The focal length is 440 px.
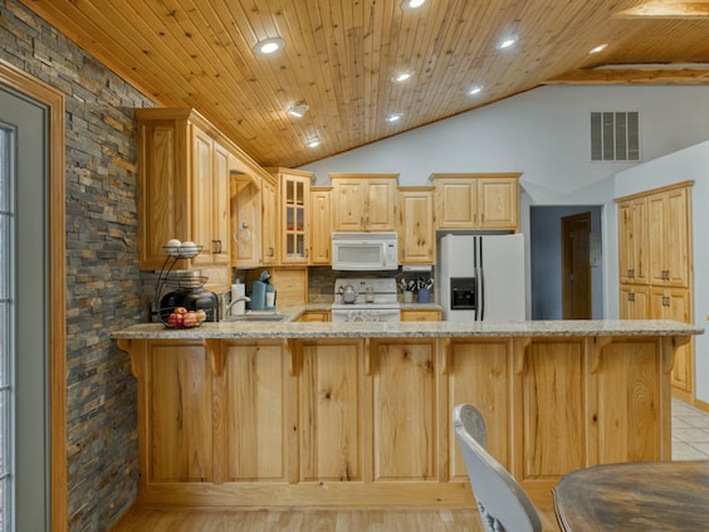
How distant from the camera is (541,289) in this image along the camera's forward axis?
7.47 meters

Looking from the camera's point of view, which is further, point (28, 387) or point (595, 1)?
point (595, 1)

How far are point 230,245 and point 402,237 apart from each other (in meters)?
2.04

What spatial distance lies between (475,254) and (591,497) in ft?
11.9

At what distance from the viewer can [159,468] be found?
8.29ft

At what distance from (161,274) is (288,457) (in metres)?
1.27

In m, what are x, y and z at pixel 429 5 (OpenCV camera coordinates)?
(0.43, -1.50, 2.53)

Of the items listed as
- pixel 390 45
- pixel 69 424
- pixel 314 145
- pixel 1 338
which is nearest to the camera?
pixel 1 338

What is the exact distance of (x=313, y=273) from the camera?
5.42 m

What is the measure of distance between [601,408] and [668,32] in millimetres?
4327

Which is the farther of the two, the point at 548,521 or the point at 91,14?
the point at 548,521

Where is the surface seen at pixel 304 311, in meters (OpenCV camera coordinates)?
(-0.53, 0.49, 4.76)

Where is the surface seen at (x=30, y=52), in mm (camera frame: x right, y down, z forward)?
(-1268, -839, 1785)

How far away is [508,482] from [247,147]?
4.02 metres

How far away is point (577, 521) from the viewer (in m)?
1.01

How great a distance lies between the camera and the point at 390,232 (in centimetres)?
497

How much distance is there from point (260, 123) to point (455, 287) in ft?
8.28

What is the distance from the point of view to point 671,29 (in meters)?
4.44

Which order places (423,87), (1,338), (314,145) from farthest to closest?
(314,145)
(423,87)
(1,338)

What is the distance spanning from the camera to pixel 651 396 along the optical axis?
7.77 feet

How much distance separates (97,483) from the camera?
7.19 ft

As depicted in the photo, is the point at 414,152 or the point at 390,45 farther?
the point at 414,152

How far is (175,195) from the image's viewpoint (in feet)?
8.42
